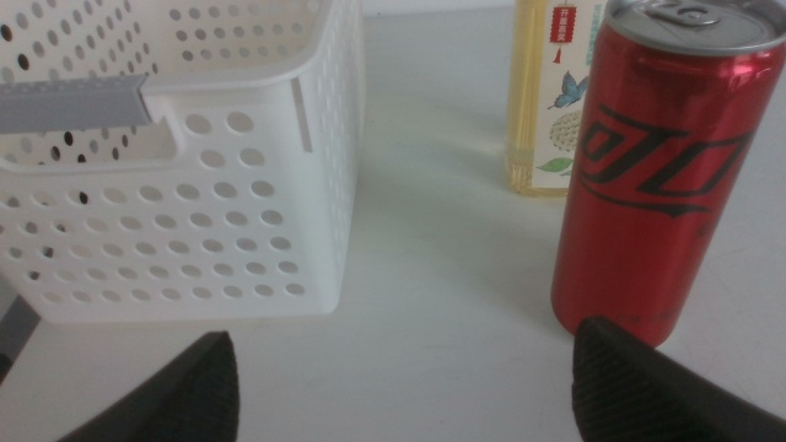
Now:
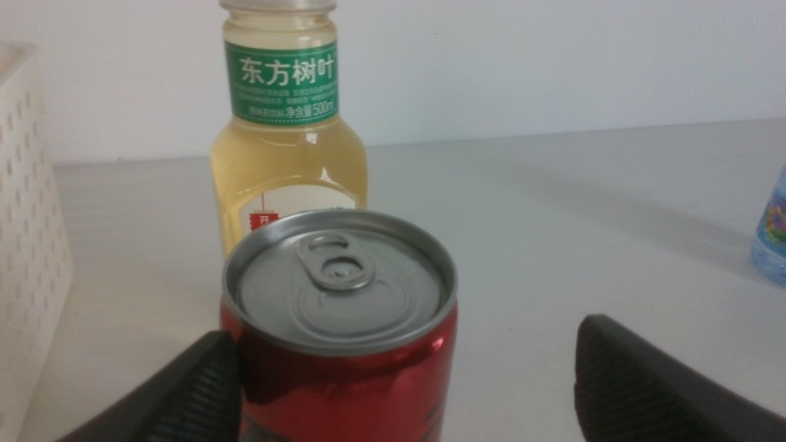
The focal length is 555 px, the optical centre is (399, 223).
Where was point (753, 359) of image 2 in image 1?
out of view
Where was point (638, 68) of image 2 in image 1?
out of view
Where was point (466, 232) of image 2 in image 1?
hidden
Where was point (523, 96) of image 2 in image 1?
out of view
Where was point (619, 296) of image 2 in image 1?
out of view
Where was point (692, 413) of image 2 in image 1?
on the gripper
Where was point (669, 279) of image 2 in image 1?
out of view
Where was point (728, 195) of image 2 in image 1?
out of view
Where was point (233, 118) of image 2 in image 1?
out of view
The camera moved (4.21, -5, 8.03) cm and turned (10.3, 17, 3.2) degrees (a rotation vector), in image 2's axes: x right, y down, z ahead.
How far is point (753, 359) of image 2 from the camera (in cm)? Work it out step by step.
Match in image 1: out of view, so can't triangulate
Estimated depth ≈ 32.1 cm
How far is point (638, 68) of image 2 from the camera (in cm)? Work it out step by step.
Match in image 1: out of view, so can't triangulate
Estimated depth ≈ 58.2 cm
